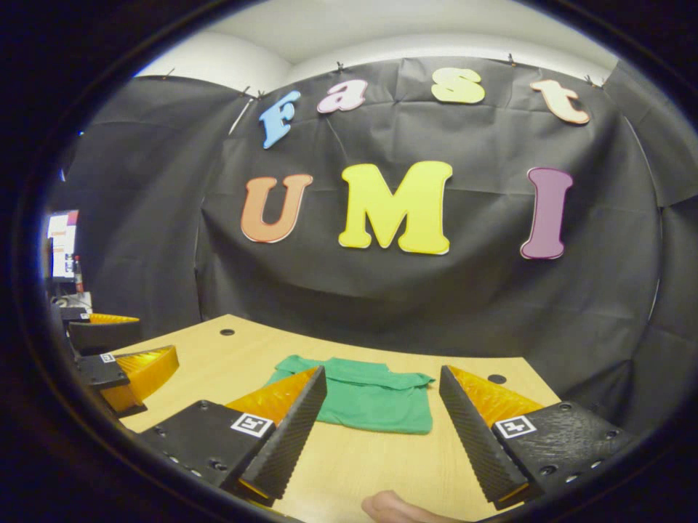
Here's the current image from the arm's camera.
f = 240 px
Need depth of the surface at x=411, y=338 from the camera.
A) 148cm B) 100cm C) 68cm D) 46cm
C
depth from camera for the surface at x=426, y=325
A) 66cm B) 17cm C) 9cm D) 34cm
A
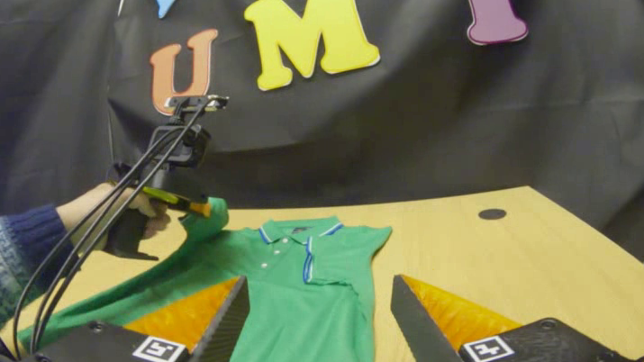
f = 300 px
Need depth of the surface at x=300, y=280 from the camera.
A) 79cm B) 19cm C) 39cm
C
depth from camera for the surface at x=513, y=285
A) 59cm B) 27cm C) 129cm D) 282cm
B
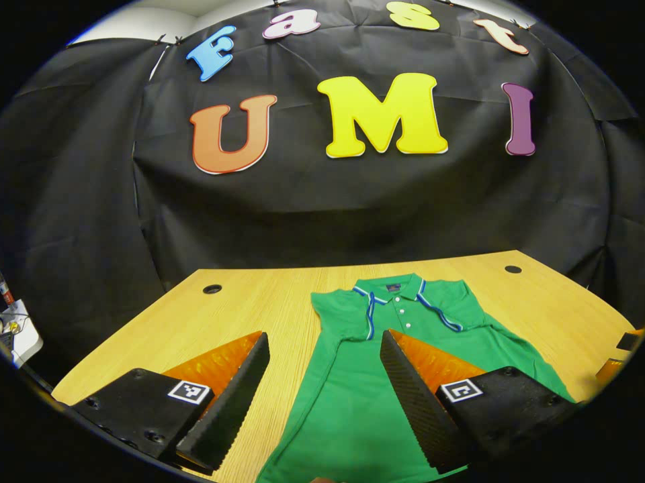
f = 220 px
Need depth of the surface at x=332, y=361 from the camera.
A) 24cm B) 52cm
A
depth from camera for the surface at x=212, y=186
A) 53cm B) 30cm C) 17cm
A
